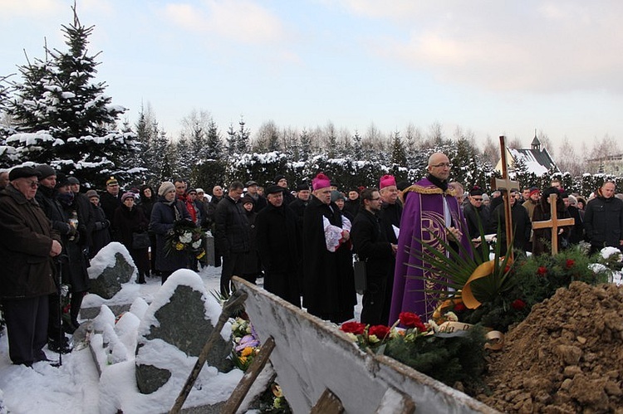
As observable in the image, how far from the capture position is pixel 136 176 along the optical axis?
14.0m

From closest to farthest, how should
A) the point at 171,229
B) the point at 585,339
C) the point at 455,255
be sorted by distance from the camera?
the point at 585,339
the point at 455,255
the point at 171,229

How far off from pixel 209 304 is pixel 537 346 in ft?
8.91

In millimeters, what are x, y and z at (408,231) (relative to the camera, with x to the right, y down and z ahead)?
(911, 227, 5070)

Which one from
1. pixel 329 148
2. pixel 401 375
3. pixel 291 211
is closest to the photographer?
pixel 401 375

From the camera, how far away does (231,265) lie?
339 inches

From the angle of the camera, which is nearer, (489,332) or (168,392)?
(489,332)

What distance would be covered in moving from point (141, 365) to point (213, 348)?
0.56 m

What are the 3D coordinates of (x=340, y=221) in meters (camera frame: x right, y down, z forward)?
(0.35, 0.17, 6.52)

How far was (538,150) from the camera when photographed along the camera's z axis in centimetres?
6744

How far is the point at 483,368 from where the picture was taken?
93.9 inches

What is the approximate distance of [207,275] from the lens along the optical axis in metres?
11.3

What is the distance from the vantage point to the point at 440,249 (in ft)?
16.5

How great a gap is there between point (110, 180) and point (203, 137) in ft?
146

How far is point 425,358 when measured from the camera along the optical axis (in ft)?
7.07

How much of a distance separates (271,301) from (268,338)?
0.30 metres

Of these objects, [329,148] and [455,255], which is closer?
[455,255]

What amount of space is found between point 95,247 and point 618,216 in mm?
9213

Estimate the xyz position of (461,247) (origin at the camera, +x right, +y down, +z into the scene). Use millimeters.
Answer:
(938, 255, 3369)

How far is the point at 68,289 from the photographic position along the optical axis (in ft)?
22.0

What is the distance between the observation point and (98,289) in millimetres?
7742

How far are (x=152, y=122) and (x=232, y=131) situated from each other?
24614 mm

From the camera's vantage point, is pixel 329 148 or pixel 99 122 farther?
pixel 329 148
